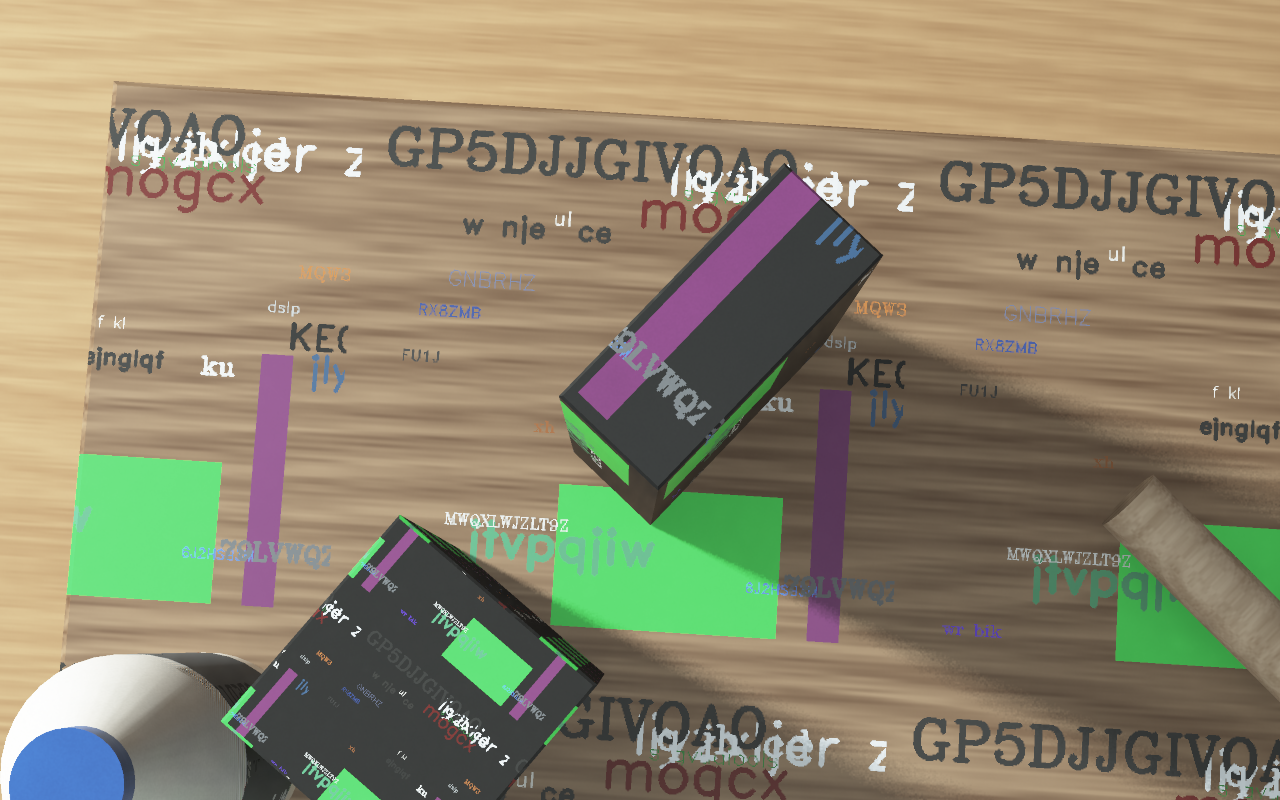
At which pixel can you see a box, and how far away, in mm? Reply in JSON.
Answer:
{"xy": [413, 682], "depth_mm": 561}

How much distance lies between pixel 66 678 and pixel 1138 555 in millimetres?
361

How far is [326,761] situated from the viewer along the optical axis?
0.56 metres

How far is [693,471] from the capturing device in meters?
0.70

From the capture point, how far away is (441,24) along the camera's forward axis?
147.8 centimetres

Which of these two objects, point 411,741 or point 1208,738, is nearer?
point 411,741

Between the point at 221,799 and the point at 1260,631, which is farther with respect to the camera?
the point at 1260,631

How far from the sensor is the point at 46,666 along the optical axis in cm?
142.9

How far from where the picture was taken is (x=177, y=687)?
62.6cm

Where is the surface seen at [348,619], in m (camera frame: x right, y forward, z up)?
(-0.075, 0.563, -0.056)

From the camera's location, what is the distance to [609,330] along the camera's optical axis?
0.78m

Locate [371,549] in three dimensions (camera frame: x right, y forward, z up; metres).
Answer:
(-0.069, 0.565, -0.038)

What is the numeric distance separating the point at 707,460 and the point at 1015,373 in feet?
0.41

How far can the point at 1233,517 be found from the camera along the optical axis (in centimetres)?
77.5

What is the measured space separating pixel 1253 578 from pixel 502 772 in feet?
1.03

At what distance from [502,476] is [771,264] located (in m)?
0.20

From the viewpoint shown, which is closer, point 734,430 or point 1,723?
point 734,430

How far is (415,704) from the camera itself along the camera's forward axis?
56.0cm
